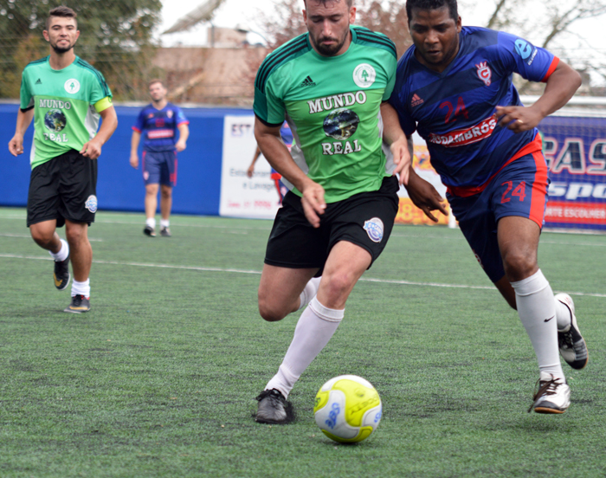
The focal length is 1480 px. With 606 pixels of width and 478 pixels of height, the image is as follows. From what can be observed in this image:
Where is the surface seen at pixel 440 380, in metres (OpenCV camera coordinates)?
(0.69, 0.71, 7.45)

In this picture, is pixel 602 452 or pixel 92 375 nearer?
pixel 602 452

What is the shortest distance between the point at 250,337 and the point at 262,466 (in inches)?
179

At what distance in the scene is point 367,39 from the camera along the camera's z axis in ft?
23.2

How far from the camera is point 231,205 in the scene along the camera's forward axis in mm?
34062

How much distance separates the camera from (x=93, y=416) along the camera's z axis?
6012 mm

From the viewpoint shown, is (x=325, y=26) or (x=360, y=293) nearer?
(x=325, y=26)

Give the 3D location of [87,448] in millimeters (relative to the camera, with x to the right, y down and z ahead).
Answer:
(-759, 740, 5211)

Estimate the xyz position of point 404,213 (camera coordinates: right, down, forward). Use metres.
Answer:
(2.18, -0.55, 31.73)

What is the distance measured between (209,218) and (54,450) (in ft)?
94.7

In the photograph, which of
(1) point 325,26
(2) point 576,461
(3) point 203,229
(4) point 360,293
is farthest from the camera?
(3) point 203,229

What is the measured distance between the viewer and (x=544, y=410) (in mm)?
5961

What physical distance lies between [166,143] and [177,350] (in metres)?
15.8

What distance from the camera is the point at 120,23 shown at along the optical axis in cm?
6147

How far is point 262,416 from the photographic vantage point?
6.00m

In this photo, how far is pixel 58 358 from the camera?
800 cm

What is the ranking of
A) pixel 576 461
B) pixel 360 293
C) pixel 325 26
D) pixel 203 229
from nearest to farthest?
pixel 576 461 → pixel 325 26 → pixel 360 293 → pixel 203 229

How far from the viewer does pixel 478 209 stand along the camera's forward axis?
7254 mm

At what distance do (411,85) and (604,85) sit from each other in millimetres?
27996

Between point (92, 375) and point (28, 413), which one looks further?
point (92, 375)

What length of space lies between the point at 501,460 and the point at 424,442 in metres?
0.45

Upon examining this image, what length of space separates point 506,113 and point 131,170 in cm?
3011

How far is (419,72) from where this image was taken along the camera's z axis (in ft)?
23.4
